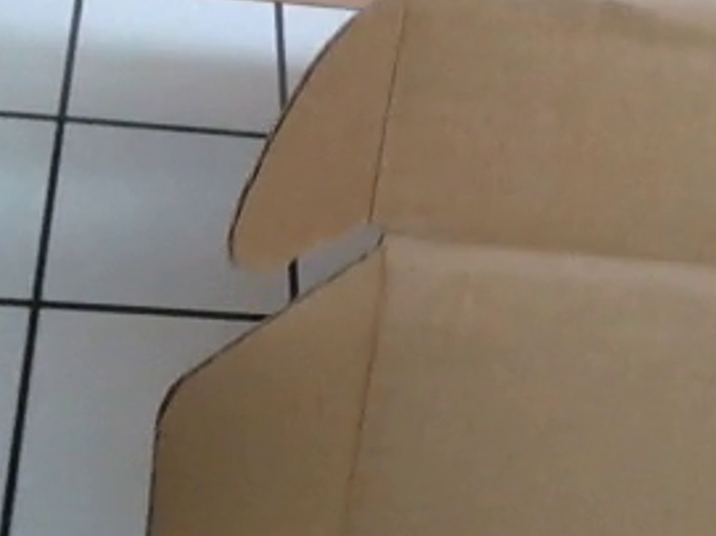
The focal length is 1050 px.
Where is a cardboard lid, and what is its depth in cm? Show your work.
Location: (601, 128)
Endpoints: (689, 260), (698, 25)
Size in the image = sqrt((698 - 689)^2 + (260 - 25)^2) = 235 px
Physical size ≈ 5.1 cm
Distance = focal length * physical size / size in the image = 1050 * 5.1 / 235 = 22.8 cm
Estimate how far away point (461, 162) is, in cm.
21.0
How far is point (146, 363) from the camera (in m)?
0.386
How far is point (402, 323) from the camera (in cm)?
21.6
